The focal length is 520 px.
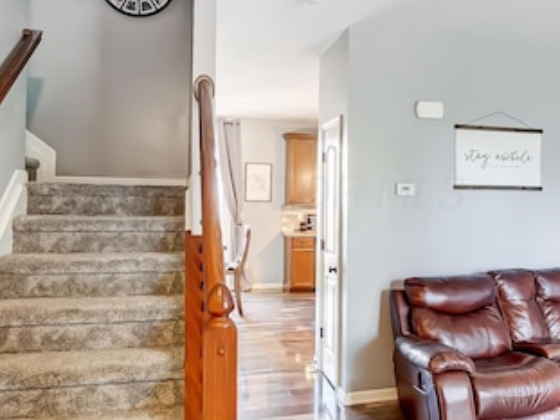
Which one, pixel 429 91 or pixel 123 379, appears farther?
pixel 429 91

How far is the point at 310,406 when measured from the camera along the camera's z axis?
147 inches

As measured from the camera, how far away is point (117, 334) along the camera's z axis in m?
2.44

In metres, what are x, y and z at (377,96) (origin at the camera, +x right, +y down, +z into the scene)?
(0.74, -0.85, 3.75)

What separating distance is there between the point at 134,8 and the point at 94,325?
2619mm

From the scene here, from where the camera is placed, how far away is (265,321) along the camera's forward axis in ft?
20.4

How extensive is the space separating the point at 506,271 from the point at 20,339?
309cm

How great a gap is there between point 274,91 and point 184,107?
2.05 metres

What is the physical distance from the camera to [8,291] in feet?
8.59

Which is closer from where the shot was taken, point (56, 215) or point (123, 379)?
point (123, 379)

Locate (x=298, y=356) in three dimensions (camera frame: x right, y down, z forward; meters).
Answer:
(0.20, 1.35, 4.88)

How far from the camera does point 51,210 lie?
10.2 feet

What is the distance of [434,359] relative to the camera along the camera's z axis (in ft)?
9.30

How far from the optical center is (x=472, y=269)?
3889mm

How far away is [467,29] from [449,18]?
0.28 meters

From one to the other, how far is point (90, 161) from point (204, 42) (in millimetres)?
1568

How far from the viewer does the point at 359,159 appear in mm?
3751

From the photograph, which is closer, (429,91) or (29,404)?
(29,404)

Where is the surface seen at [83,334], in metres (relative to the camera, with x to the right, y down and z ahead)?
(-0.83, 0.54, 2.42)

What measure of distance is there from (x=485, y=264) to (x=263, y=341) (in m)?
2.48

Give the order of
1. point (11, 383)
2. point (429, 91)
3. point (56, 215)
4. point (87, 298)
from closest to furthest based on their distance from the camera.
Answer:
1. point (11, 383)
2. point (87, 298)
3. point (56, 215)
4. point (429, 91)

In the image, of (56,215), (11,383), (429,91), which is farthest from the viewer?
(429,91)

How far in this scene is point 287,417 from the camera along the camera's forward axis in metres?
3.56
